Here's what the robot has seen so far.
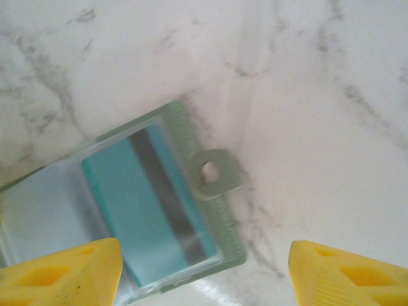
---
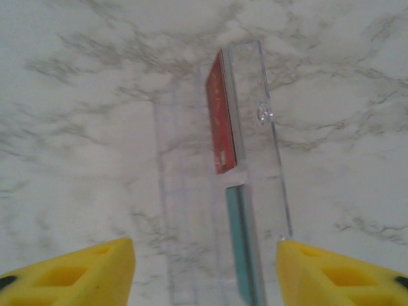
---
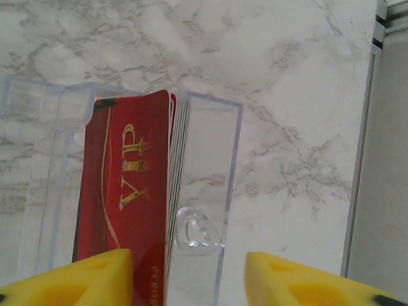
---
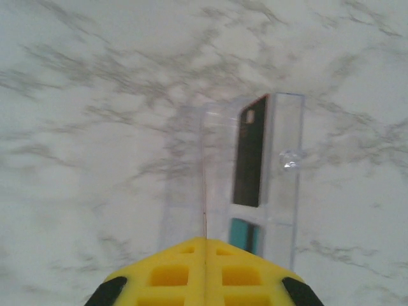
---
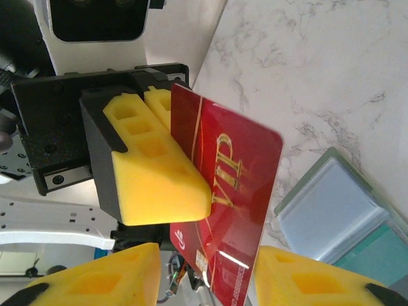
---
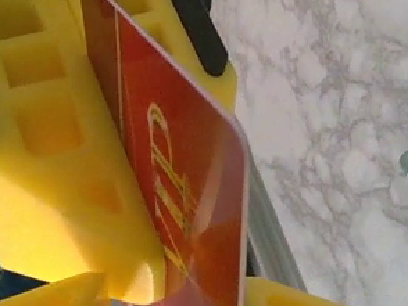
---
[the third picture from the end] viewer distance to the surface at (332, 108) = 11.9 inches
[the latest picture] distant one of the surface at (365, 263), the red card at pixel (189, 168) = the surface at (365, 263)
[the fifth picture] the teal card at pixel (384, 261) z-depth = 7.8 inches
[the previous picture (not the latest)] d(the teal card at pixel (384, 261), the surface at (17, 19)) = 11.9 inches
